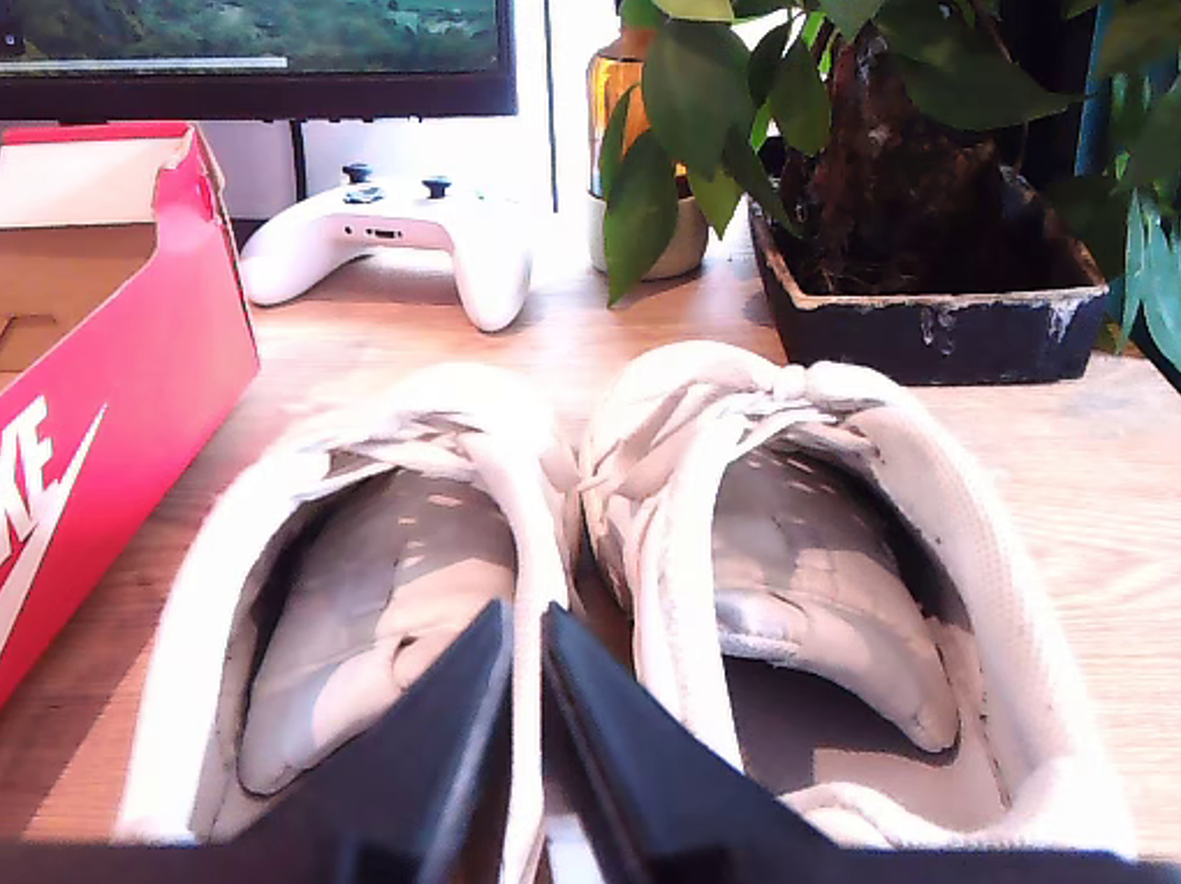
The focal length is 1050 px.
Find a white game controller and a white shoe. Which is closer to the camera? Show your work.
White game controller: pixel (362, 218), depth ≈ 53.1 cm
White shoe: pixel (788, 519), depth ≈ 25.2 cm
Depths: 25.2 < 53.1
Closer: white shoe
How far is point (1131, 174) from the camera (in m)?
0.426
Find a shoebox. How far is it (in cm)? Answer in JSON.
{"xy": [1, 357], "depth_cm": 48.6}
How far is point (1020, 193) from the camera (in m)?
0.486
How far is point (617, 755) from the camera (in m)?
0.091
